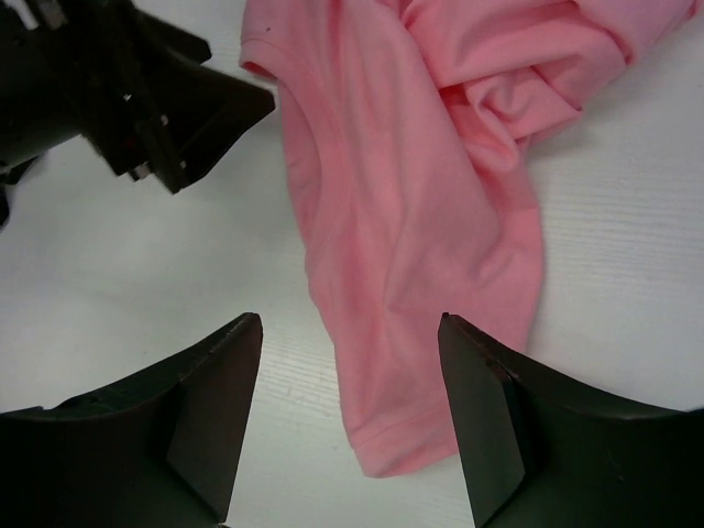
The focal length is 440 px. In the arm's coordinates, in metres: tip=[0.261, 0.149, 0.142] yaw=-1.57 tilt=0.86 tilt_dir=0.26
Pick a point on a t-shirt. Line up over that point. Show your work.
T-shirt: pixel (418, 253)
Spot straight below the gripper: (403, 292)
Offset right in the picture ≈ 0.008 m
Offset up in the picture ≈ 0.022 m
Picture right, in the arm's axes = (cos(yaw), sin(yaw)) = (cos(-1.57), sin(-1.57)) = (0.001, -1.000)
Picture up, in the arm's axes = (-sin(yaw), cos(yaw)) = (1.000, 0.001)
Move = offset right · picture right + offset up · picture up = 0.008 · (0.001, -1.000) + 0.022 · (1.000, 0.001) = (0.022, -0.008) m
New position = tip + move = (0.261, 0.149) + (0.022, -0.008) = (0.283, 0.141) m
Distance to move = √(0.022² + (-0.008)²) = 0.023 m
Lined up before the move (within 0.02 m)? 0.023 ≥ 0.02, so no
